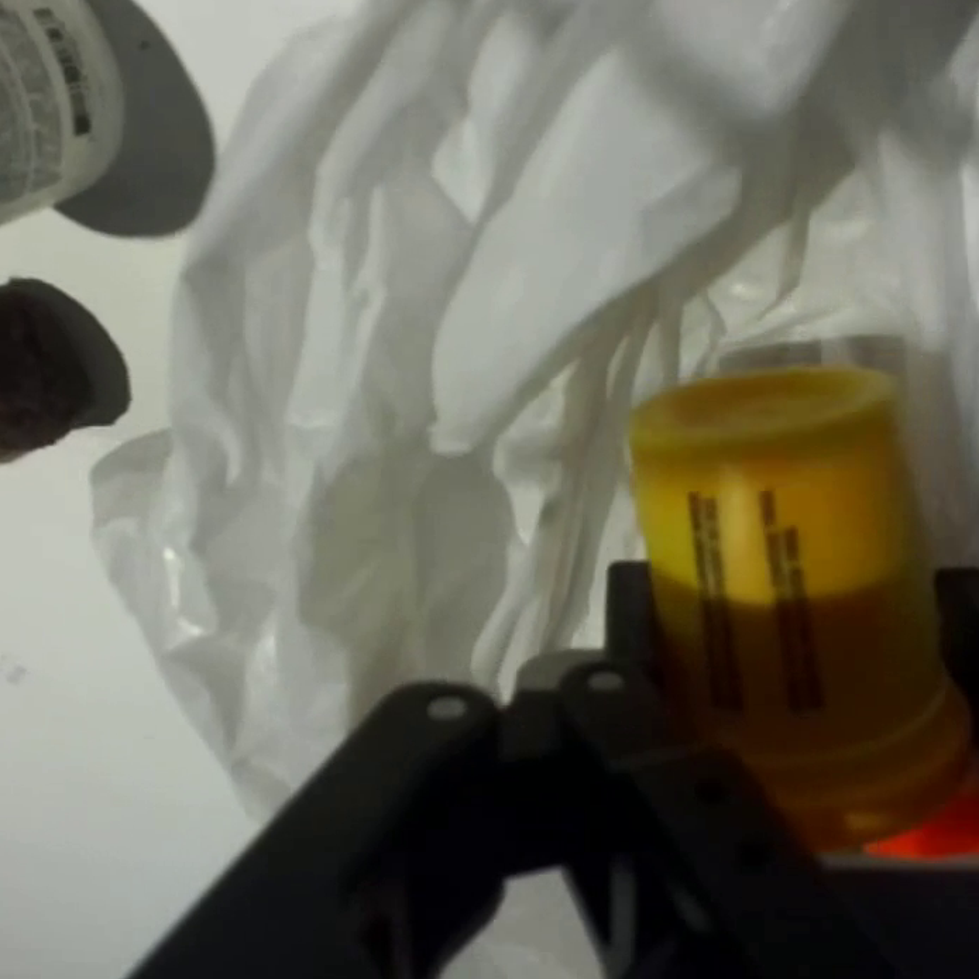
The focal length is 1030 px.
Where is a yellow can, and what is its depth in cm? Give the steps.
Pixel: (779, 509)
Edge pixels: (663, 640), (931, 580)
Span in the image = √((931 - 663)² + (640 - 580)²) = 275 px
Real span ≈ 3.8 cm
Depth = focal length × real span / span in the image = 1030 × 3.8 / 275 = 14.2 cm
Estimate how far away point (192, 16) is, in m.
0.175
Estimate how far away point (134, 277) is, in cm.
20.8
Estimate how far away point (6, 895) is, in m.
0.372
